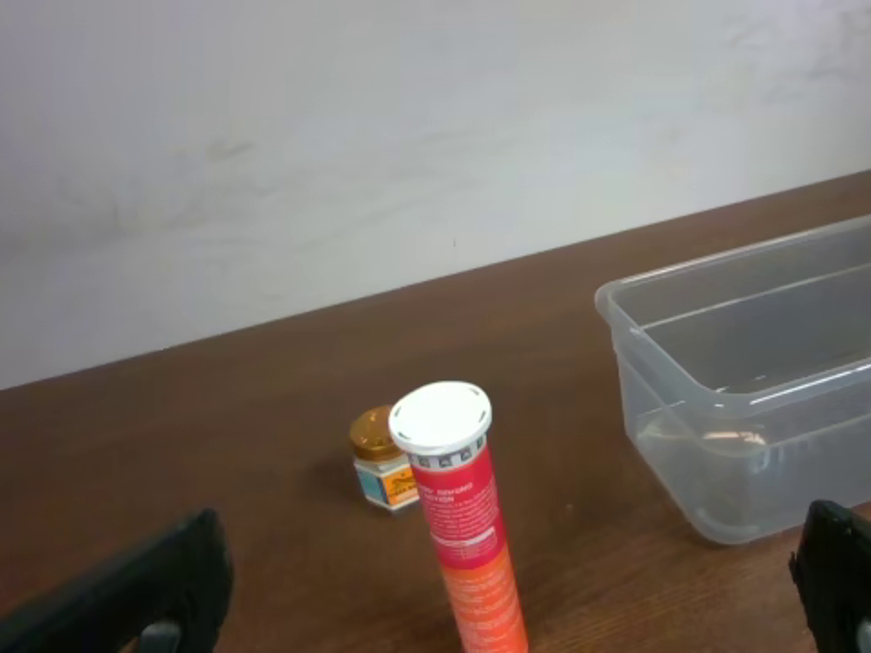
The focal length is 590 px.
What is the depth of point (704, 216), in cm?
69.0
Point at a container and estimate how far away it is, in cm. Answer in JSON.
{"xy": [810, 419], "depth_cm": 24.4}
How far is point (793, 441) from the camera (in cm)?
24.9
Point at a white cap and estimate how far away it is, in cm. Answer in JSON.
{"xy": [441, 414], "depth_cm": 18.4}
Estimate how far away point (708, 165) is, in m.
0.69
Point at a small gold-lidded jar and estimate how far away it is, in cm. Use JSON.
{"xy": [381, 461], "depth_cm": 33.1}
